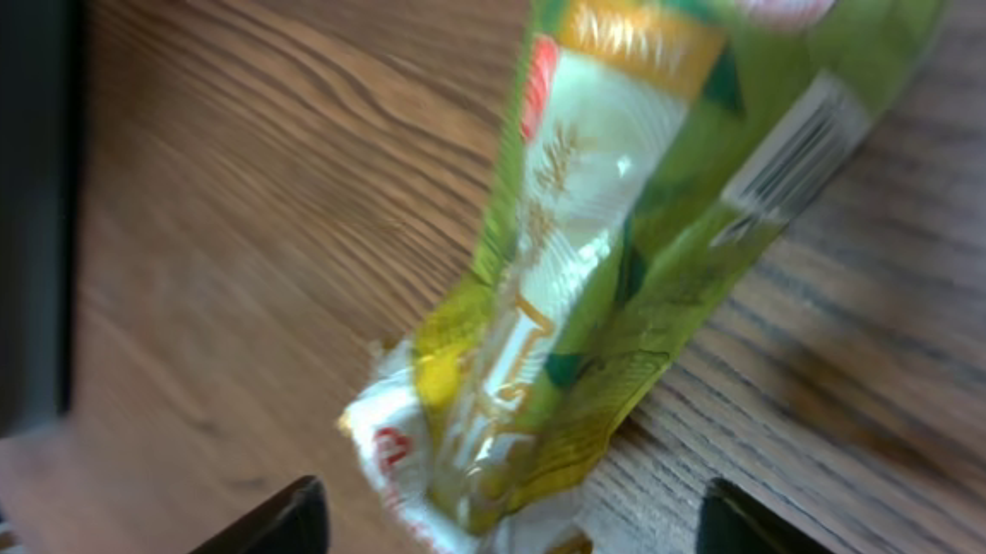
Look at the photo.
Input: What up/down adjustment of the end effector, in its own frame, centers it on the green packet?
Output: The vertical component of the green packet's offset from the gripper axis, in the wrist image, is 6.4 cm up.
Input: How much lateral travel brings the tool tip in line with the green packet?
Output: The lateral offset of the green packet from the gripper fingertips is 2.4 cm right.
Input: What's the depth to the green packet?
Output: The green packet has a depth from the camera of 7.2 cm.
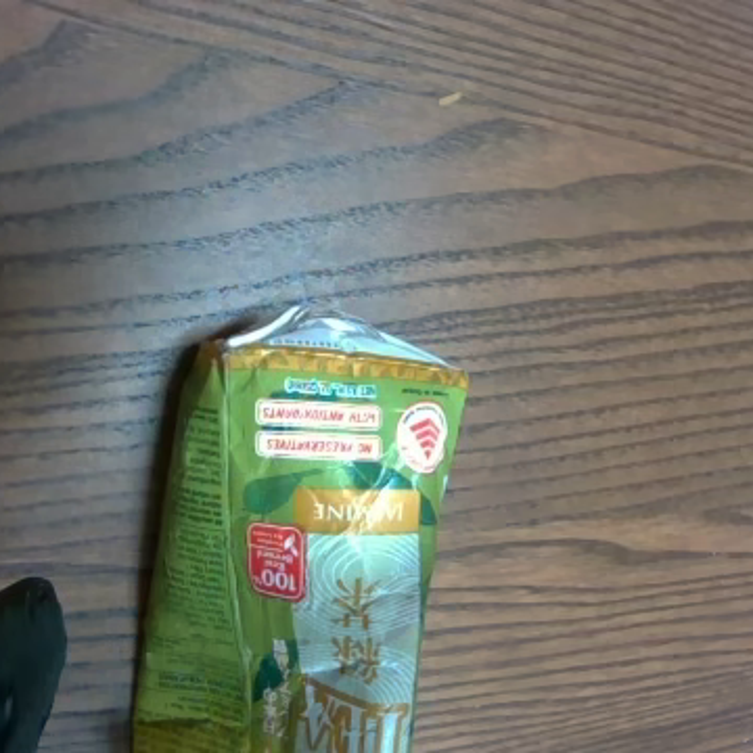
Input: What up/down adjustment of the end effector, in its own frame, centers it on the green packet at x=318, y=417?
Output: The vertical component of the green packet's offset from the gripper axis, in the wrist image, is 0.8 cm up.
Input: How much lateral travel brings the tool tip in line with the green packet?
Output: The lateral offset of the green packet from the gripper fingertips is 1.7 cm left.
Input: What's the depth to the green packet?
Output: The green packet has a depth from the camera of 13.1 cm.
